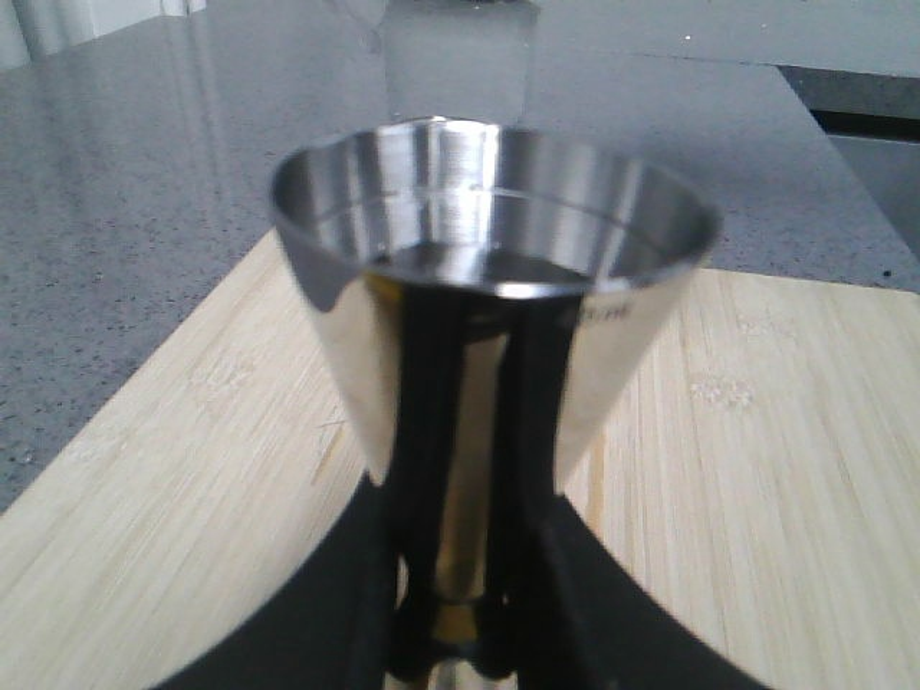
lateral and vertical fingertip move to the jigger located at x=439, y=309	2 millimeters left; 53 millimeters up
